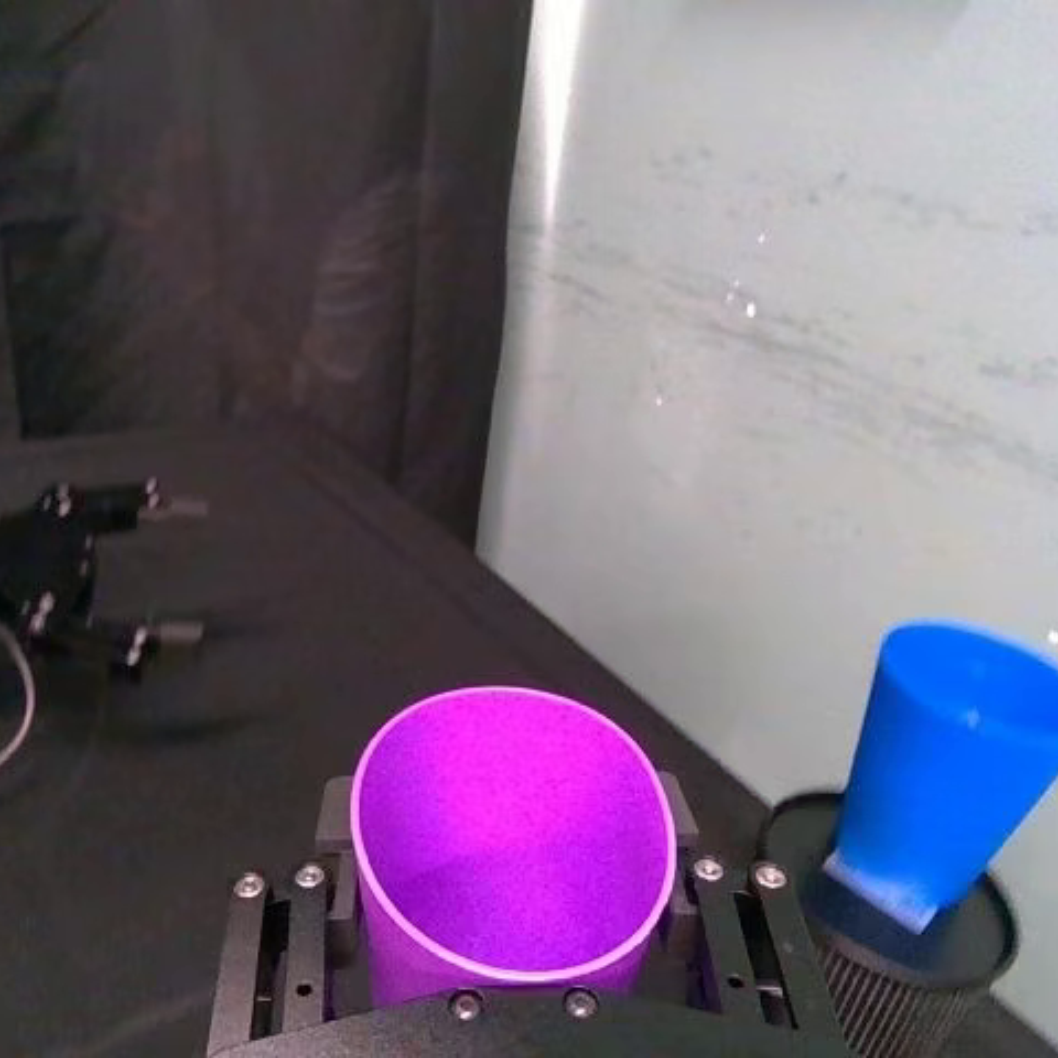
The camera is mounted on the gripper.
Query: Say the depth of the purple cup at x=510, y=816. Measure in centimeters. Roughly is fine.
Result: 17 centimeters or so.
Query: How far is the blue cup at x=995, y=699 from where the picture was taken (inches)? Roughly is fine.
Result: 12 inches, roughly.
